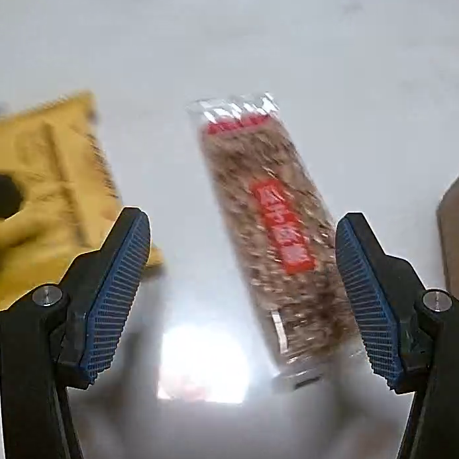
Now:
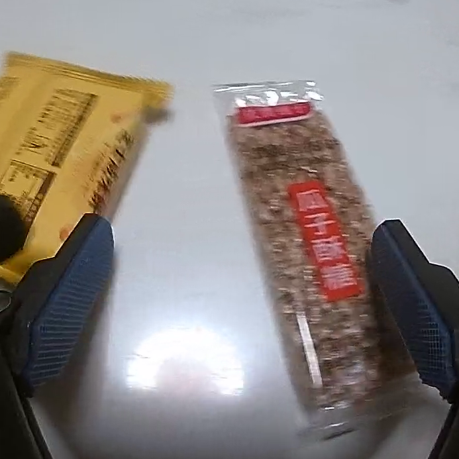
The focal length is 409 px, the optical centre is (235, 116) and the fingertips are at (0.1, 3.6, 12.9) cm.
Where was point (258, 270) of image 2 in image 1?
[230, 252]
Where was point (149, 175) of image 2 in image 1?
[137, 181]
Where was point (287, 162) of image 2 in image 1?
[250, 165]
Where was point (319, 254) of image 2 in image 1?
[279, 237]
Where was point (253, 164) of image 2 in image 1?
[222, 168]
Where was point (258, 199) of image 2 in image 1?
[228, 196]
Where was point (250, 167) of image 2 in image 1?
[219, 170]
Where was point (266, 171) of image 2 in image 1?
[233, 173]
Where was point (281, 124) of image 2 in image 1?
[244, 133]
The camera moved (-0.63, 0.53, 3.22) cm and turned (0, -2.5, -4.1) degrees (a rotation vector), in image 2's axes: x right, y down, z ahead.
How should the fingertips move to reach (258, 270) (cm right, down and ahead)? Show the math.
Same point in image 1: (230, 252)
Lens distortion: small
Corrected for the turn = (230, 252) rotated by (0, 2.5, 4.1) degrees = (238, 252)
Disparity in x = 238 - 258 = -20 px
Pixels from centre = 238 - 235 = 3 px
Depth = (focal length × move right - pixels from centre × move ahead) / disparity = (409 × (-0.63) - 3 × 3.22) / (-20) = (-257.67 - 9.66) / (-20) = -267.33 / (-20) = 13.4 cm
Right of the camera ≈ 0.8 cm
Down from the camera ≈ 5.3 cm
Offset = (right, down, depth) - fingertips = (0.8, 5.3, 13.4) - (0.1, 3.6, 12.9) = (0.7, 1.7, 0.5) cm
Is that point where the fingertips would close? maybe
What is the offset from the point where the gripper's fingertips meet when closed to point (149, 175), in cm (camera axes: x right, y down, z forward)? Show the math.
Same point in image 1: (137, 181)
Lens distortion: small
Corrected for the turn = (137, 181) rotated by (0, 2.5, 4.1) degrees = (151, 174)
Disparity in x = 151 - 149 = 2 px, too small to triangulate
Estimated depth ≈ 14.7 cm
Right of the camera = (x - centre x) × depth / focal length = (149 - 235) × 14.7 / 409 = -3.1 cm
Down from the camera = (y - centre y) × depth / focal length = (175 - 116) × 14.7 / 409 = 2.1 cm
Offset = (right, down, depth) - fingertips = (-3.1, 2.1, 14.7) - (0.1, 3.6, 12.9) = (-3.2, -1.5, 1.8) cm
Is that point where the fingertips would close? no
